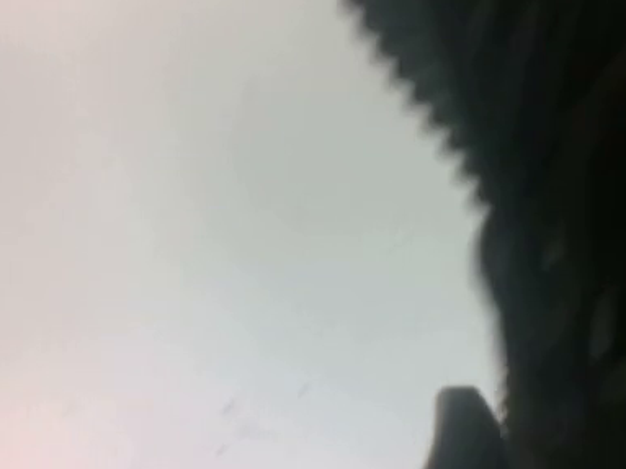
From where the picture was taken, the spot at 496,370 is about 411 mm away.
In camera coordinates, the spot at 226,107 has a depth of 448 mm.
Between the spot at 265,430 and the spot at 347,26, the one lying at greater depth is the spot at 347,26.
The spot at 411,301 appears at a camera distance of 421 mm.
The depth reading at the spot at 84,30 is 457 mm.
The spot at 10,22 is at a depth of 455 mm.
